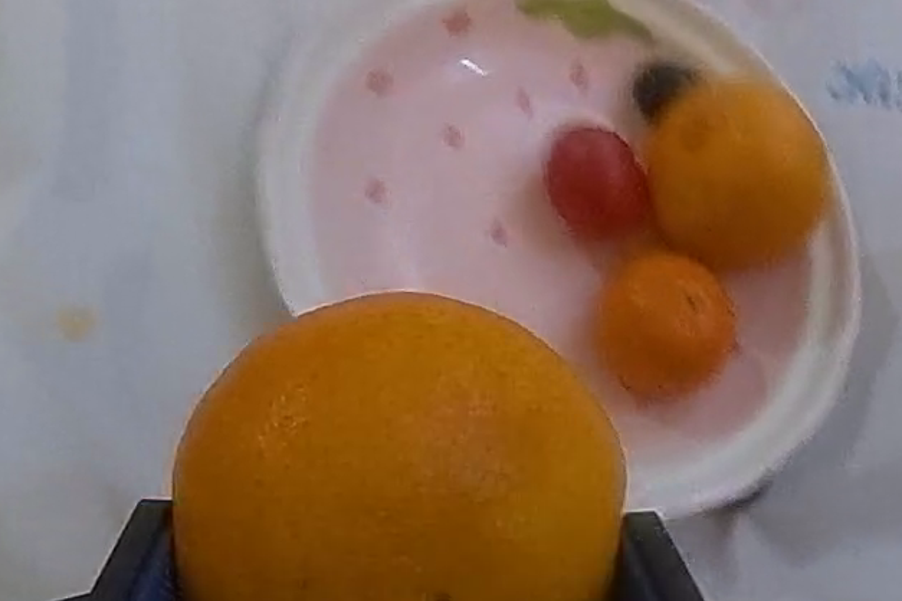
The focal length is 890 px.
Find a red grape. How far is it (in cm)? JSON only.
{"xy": [596, 186], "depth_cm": 26.7}
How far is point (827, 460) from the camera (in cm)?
25.8
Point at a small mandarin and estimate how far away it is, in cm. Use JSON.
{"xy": [665, 322], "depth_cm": 24.4}
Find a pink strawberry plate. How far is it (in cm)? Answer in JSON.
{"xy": [377, 99], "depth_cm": 28.2}
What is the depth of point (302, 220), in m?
0.25
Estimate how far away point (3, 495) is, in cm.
21.2
